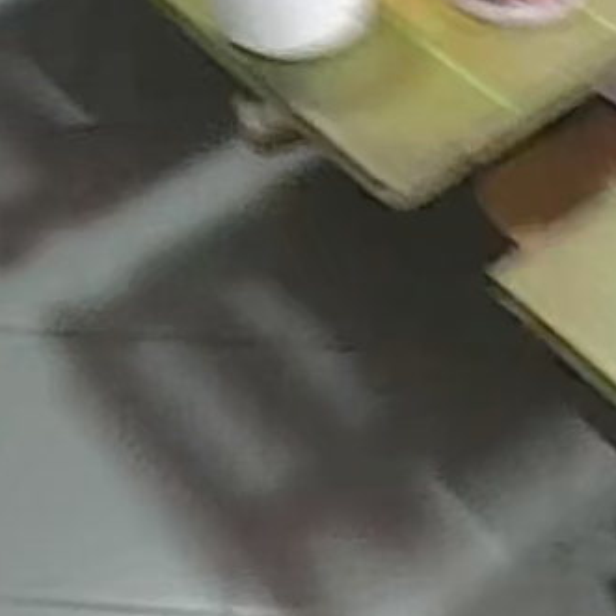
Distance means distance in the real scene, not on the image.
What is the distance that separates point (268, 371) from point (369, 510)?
9.20 inches

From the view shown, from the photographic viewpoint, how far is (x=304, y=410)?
171.6 cm

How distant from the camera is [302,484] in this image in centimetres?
166.7

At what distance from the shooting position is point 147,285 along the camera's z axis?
177.1cm

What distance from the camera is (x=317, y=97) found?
31.82 inches

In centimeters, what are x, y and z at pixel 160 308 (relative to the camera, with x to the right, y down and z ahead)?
(-19.6, -0.1, 176.8)

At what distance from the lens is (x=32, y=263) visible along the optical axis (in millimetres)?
2216

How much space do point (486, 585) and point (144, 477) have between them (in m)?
0.500

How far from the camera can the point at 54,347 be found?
5.945 ft

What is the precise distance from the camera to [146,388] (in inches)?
69.13

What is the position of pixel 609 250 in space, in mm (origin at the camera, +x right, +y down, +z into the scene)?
(170, -32, 723)

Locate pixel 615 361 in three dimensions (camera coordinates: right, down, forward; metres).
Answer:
(0.160, 0.028, 0.673)

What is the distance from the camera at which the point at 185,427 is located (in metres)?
1.717

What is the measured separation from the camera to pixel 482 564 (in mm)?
1532
